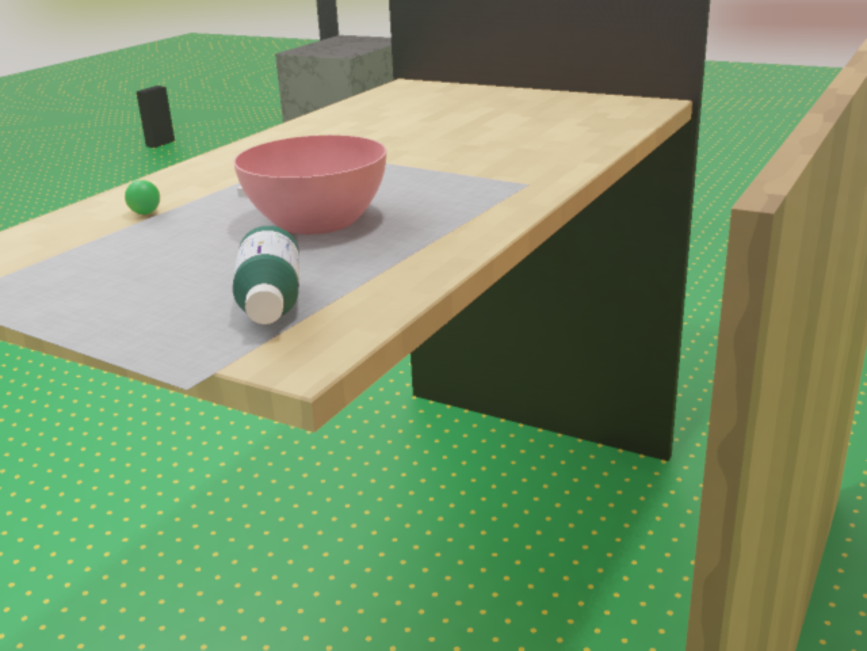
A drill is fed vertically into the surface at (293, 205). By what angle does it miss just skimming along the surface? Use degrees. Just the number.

23

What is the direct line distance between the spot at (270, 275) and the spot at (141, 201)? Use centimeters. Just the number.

34.9

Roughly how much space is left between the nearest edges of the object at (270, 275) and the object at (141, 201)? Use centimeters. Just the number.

24.5

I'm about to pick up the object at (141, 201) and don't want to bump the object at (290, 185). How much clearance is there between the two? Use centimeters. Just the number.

11.5

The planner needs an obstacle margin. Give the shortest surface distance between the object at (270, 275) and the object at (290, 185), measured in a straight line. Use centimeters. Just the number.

8.5

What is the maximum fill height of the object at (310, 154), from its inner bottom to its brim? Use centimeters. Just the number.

6.8

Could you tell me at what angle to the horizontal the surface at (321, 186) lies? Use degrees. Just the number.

82

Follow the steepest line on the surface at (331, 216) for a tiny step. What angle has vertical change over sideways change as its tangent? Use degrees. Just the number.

55

